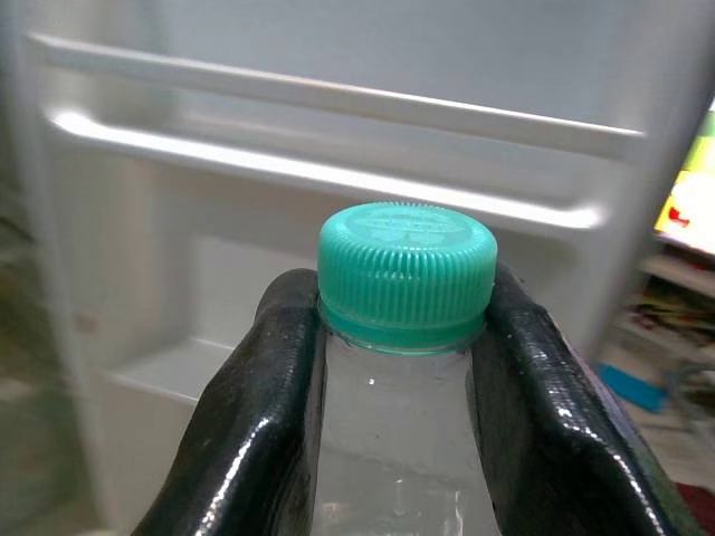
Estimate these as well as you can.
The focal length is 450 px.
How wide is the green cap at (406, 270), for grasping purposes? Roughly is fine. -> 1 inch
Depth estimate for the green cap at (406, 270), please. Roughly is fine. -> 3 inches.
